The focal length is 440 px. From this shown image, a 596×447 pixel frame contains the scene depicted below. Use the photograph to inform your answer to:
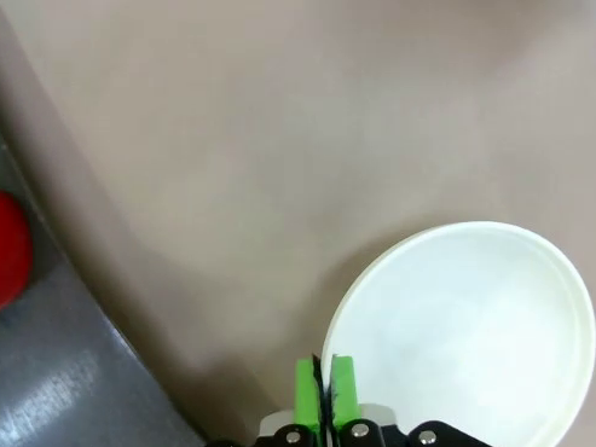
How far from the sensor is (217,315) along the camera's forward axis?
176 millimetres

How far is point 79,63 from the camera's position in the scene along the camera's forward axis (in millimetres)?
168

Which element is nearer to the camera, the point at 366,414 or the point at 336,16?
the point at 366,414

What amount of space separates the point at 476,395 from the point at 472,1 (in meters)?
0.184

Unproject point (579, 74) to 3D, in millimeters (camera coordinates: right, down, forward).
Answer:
(158, -83, 200)

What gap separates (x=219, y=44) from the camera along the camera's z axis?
0.175 metres

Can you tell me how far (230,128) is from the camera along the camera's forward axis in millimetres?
177

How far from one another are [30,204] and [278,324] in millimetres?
117

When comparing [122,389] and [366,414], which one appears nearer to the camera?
[366,414]

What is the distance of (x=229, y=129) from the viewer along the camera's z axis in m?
0.177

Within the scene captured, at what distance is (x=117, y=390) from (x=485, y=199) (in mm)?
186

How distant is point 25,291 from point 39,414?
60 millimetres

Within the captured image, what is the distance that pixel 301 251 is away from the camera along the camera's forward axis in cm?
17.9

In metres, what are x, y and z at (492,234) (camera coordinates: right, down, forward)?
(0.069, 0.004, 0.145)

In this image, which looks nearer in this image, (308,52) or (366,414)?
(366,414)

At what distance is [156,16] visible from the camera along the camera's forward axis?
0.171 m

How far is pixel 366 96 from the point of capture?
18.2 centimetres

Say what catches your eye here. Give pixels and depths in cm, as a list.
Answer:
- dark tray [32,388]: 16.8 cm
